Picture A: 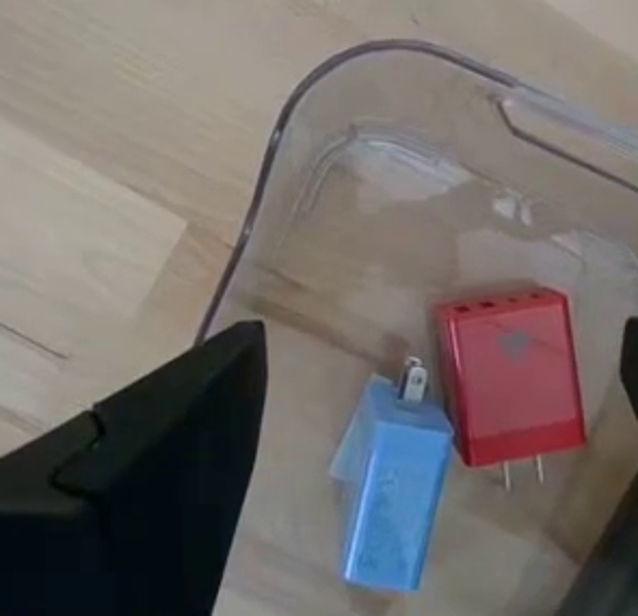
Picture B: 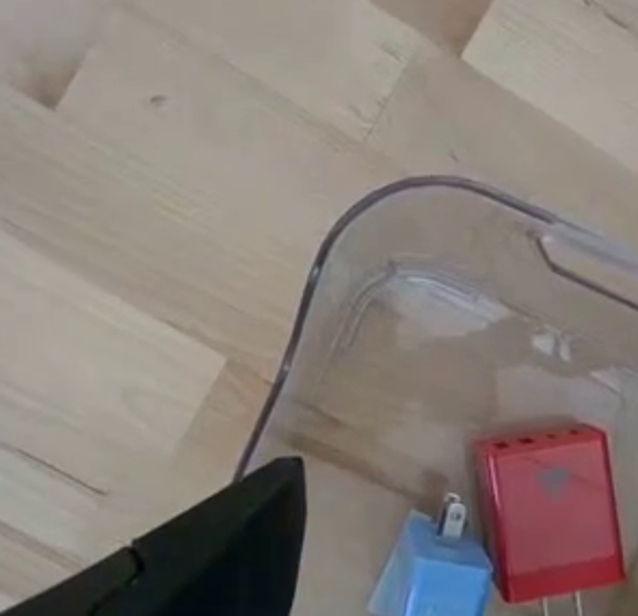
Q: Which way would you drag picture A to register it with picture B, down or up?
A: down
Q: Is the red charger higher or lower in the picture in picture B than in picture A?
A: lower
